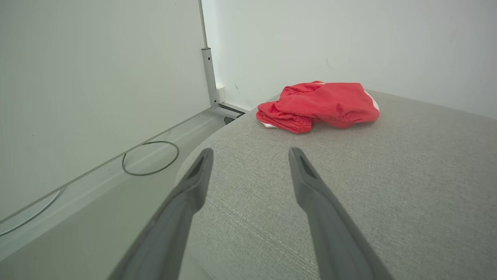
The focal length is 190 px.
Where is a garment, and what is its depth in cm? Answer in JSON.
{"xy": [335, 103], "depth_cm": 28.1}
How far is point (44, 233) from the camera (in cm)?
55.8
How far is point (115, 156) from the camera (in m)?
0.719
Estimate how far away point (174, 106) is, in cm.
84.9
